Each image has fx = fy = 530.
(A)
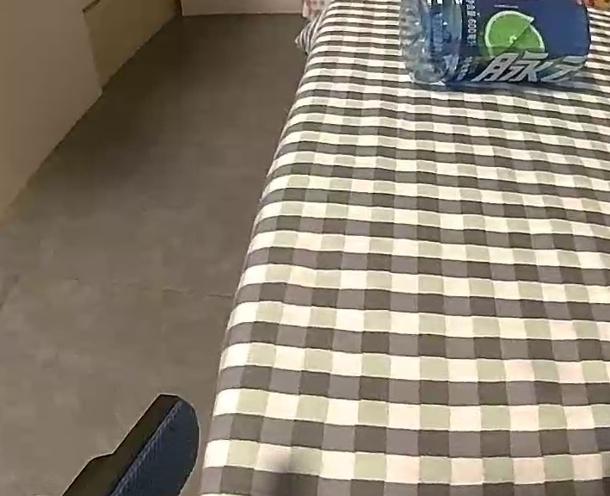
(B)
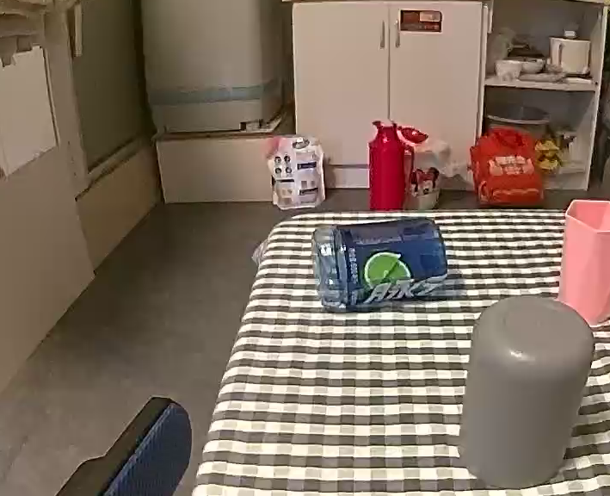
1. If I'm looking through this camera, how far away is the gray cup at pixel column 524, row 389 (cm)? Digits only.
24.3
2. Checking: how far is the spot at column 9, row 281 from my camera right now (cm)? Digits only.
117.3
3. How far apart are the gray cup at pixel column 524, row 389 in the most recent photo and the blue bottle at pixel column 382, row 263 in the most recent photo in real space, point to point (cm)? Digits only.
20.5
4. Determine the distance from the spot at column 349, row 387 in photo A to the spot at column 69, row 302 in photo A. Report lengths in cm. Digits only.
83.1
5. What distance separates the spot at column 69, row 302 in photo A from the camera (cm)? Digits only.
87.8
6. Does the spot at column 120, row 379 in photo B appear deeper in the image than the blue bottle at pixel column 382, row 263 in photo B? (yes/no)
yes
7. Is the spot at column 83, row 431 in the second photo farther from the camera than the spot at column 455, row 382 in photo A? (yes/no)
yes
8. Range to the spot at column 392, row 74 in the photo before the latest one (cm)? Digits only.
32.4
